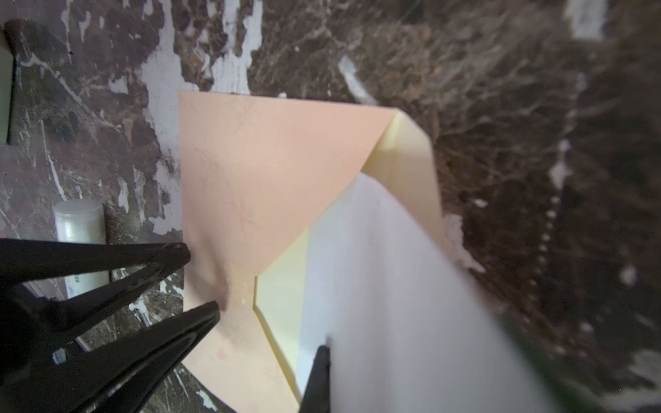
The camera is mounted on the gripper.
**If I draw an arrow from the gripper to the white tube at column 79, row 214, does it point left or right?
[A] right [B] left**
[B]

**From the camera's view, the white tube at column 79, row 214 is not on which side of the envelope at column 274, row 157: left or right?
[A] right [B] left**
[A]

